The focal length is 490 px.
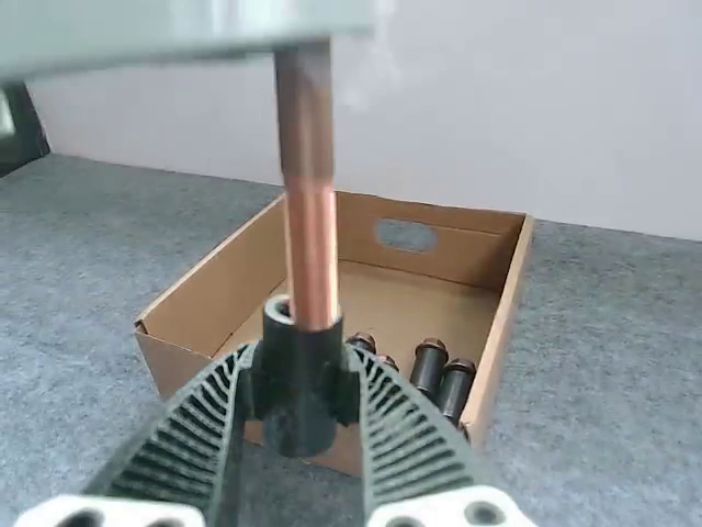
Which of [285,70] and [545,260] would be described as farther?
[545,260]

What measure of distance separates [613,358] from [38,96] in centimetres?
76.2

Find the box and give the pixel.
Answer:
[499,318]

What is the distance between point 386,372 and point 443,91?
0.388m

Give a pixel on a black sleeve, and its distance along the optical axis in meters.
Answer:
(297, 379), 0.114 meters

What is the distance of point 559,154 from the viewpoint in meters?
0.436

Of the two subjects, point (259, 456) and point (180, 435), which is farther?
point (259, 456)

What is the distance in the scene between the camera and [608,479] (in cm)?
24.7

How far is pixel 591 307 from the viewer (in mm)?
358

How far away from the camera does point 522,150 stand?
448mm

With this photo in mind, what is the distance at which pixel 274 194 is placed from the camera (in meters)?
0.556

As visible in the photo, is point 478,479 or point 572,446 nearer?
point 478,479

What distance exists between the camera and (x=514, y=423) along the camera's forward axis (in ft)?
0.912

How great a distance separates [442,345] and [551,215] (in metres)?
0.225

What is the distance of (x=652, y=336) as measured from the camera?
0.330 meters

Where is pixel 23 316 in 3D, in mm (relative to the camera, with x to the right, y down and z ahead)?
(-263, 42, 389)

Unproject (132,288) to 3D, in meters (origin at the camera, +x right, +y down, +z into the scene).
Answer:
(-0.187, 0.020, 0.412)

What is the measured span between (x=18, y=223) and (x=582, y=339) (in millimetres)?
558

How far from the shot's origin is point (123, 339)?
0.356 m
